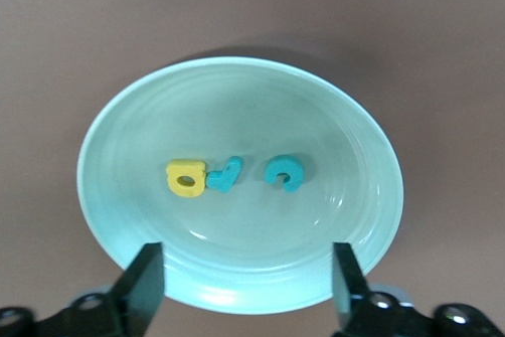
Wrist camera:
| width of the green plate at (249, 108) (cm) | 19.2 |
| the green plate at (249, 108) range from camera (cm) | 22.6 |
